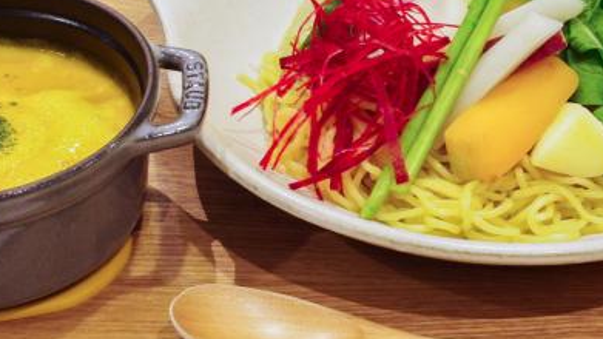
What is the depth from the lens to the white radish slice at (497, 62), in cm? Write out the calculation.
Edge pixels: (447, 122), (558, 22)
Physical size parallel to the image plane ≈ 5.4 cm
Size in the image = √((558 − 447)² + (122 − 22)²) = 149 px
Focal length ≈ 1310 px
Distance = focal length × physical size / size in the image = 1310 × 5.4 / 149 = 47.5 cm
